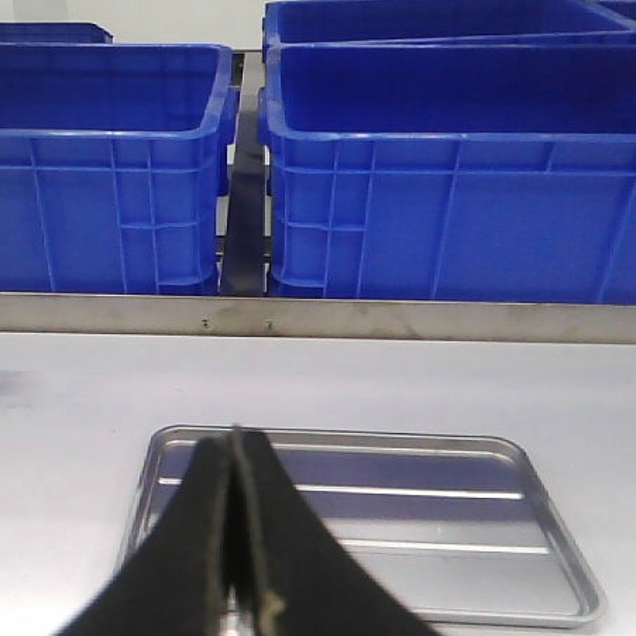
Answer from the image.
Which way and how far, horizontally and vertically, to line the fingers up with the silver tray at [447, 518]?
In the plane at right angles to the fingers, the tool must move to align with the silver tray by 12.2 centimeters to the right and 17.5 centimeters down.
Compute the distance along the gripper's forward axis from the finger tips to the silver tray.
The along-axis distance from the fingertips to the silver tray works out to 21.3 centimeters.
